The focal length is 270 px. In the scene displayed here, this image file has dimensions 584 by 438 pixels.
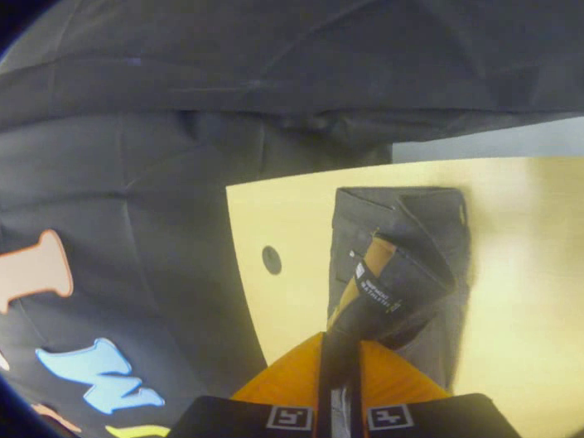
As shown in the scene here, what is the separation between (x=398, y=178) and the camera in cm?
24.9

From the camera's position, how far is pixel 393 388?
3.00 inches

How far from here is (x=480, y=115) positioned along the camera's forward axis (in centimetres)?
67.2

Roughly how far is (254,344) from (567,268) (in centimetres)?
72.7

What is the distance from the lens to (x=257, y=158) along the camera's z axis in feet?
2.367

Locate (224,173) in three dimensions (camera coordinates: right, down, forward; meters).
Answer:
(-0.174, -0.129, 0.648)

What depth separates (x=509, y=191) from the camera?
0.165 meters

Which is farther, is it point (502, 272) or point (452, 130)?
point (452, 130)

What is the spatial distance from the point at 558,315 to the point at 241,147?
0.730 metres

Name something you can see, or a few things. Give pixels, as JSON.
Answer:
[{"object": "waist", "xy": [382, 294]}, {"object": "table", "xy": [572, 276]}]

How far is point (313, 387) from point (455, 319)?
21.3cm

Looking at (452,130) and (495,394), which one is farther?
(452,130)

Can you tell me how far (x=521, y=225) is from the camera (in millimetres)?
160

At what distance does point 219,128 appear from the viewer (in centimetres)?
61.0

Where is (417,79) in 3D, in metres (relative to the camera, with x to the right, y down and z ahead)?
(0.254, -0.350, 0.456)

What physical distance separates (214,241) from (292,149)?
0.412 metres

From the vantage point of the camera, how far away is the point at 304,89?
1.630ft
